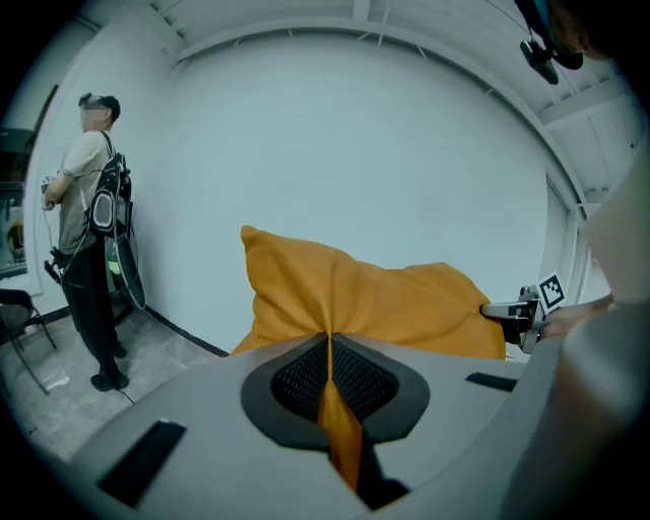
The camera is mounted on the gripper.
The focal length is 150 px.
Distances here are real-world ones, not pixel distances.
Query: How far do you reckon point column 349, row 213 is from point column 419, row 238?
Result: Around 38.2 cm, point to point.
Query: I'd like the distance from the camera to point column 434, row 258.
Result: Roughly 72.0 cm from the viewpoint.
Query: How far does point column 240, row 262 lie from the point of view of this shot?
Result: Roughly 77.3 cm from the viewpoint.
